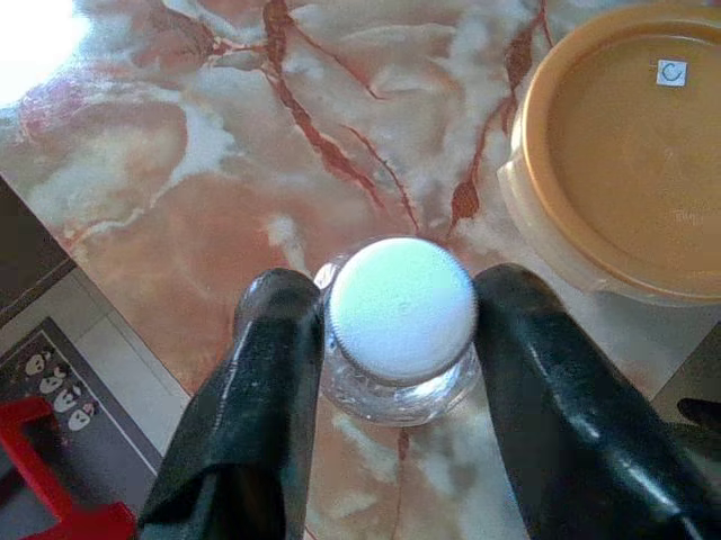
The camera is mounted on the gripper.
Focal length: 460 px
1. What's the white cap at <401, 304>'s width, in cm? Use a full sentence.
Edge to edge, the white cap at <401, 304> spans 2.8 cm.
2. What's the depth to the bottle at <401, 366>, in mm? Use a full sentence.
The estimated depth of the bottle at <401, 366> from the camera is 85 mm.
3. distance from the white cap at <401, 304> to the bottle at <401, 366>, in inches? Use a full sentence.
The vector from the white cap at <401, 304> to the bottle at <401, 366> has a length of 0.5 in.
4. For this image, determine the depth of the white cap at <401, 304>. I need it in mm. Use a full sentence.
From the viewpoint of this photo, the white cap at <401, 304> is 88 mm away.
